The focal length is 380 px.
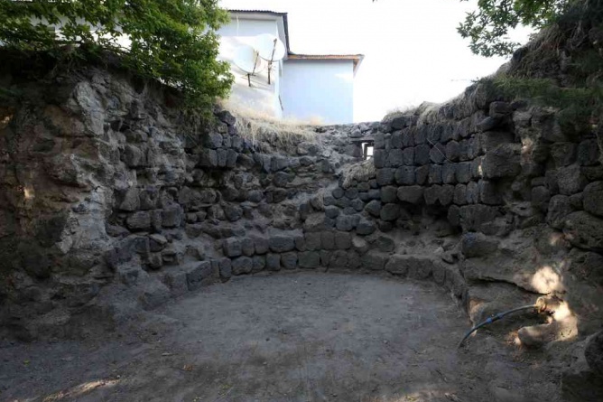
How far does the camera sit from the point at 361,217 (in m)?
7.23

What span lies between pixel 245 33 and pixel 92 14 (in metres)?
10.5

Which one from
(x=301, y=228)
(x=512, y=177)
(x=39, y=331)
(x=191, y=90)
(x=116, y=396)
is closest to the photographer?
(x=116, y=396)

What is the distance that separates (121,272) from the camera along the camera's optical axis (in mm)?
4571

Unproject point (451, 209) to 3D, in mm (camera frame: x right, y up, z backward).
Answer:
(2345, -126, -5954)

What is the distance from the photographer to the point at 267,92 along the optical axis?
13.6 meters

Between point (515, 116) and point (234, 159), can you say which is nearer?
point (515, 116)

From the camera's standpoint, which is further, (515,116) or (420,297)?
(420,297)

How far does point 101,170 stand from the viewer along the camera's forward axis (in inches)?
179

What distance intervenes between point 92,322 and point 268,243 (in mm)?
3349

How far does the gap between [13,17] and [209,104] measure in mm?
2756

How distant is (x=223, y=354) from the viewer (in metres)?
3.63

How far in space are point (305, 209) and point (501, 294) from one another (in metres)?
4.00

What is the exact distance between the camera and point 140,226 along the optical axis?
5.19m

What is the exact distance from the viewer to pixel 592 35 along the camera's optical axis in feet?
10.1

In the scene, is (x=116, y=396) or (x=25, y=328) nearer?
(x=116, y=396)

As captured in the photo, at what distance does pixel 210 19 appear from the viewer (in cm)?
586

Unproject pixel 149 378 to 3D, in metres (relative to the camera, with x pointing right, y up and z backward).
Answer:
(-1.27, -1.48, -3.19)

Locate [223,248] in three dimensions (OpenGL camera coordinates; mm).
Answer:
(-1330, -813, -6485)

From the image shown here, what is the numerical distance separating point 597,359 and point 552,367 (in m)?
0.86

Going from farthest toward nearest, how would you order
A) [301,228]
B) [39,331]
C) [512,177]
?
[301,228], [512,177], [39,331]

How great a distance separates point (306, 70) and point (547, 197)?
14636mm

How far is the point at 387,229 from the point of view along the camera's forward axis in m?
7.11
